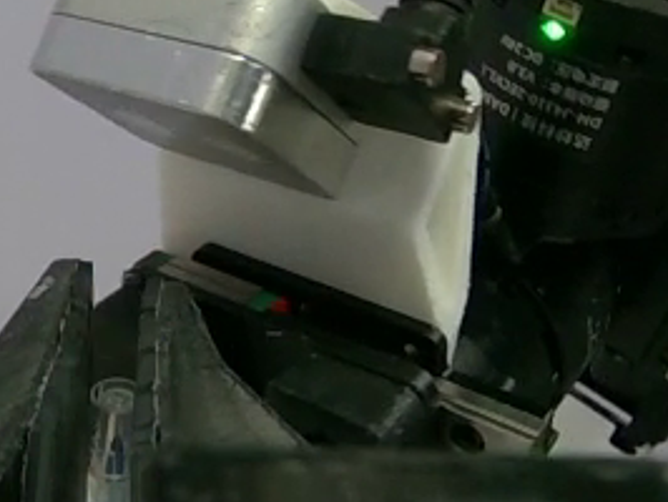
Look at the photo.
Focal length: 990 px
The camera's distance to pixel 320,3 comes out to 0.140 metres.
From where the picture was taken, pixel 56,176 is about 0.824 metres away.
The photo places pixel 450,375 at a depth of 0.212 metres.
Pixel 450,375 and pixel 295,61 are 0.096 metres apart.
